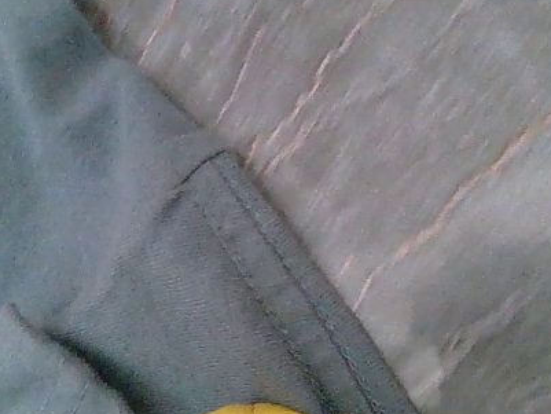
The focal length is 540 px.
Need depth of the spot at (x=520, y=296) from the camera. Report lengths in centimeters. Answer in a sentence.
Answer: That's 8.4 centimetres.
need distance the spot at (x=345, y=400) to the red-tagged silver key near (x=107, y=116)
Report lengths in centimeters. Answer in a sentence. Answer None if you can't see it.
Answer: None
